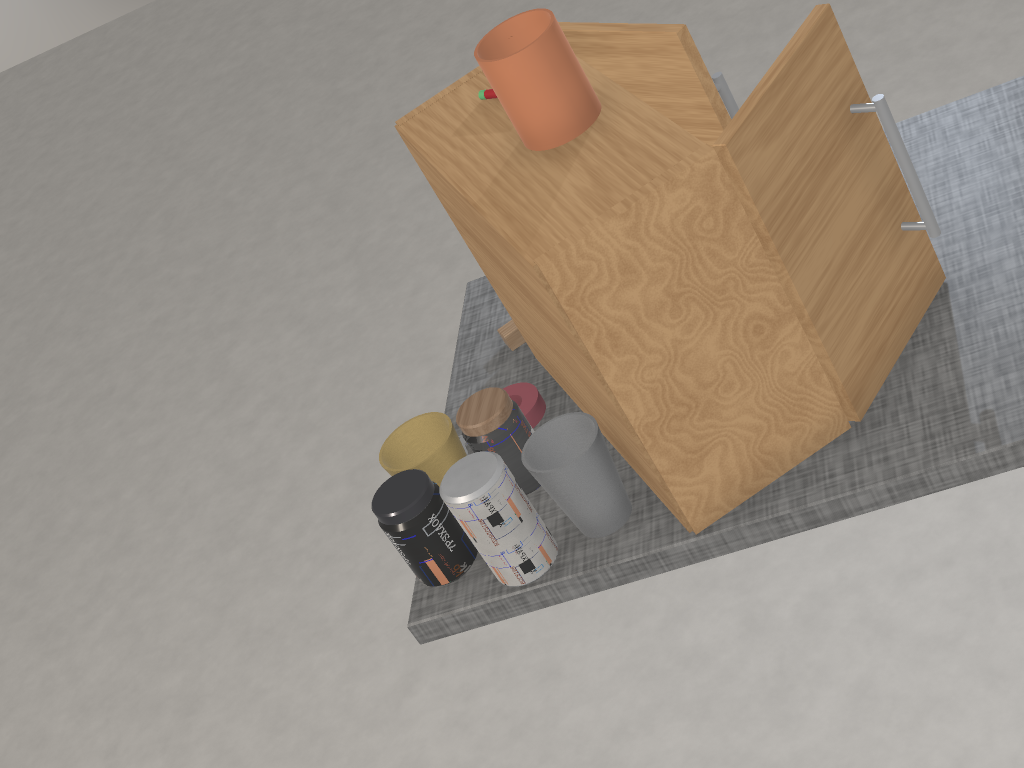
Between the cube at (511, 335) and the surface at (57, 327), what's closest to the camera?
cube at (511, 335)
Any idea how far the mug at (538, 79) is from the cube at (511, 335) in m?
0.48
Estimate how far from the lens the can at (498, 518) is. Answer in m.
1.58
i need the depth for the cup at (581, 479)
Answer in m.
1.58
How far is the mug at (538, 79) from where the picture was taken in m?
1.51
Does the gap between the lens and the surface at (695, 365) exceed 3 meters?
No.
the depth at the surface at (914, 456) in m?
1.52
what depth is the surface at (453, 404) at
Answer in m.
1.93
